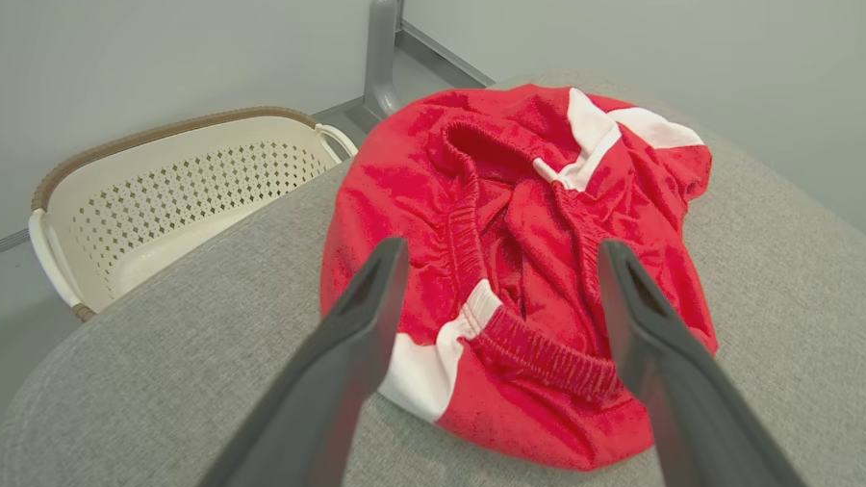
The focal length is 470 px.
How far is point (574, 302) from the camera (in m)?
0.203
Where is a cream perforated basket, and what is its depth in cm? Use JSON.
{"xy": [153, 191], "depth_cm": 53.2}
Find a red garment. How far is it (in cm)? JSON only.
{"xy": [504, 373], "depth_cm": 17.8}
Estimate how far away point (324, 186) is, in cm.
28.1
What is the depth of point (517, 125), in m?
0.302
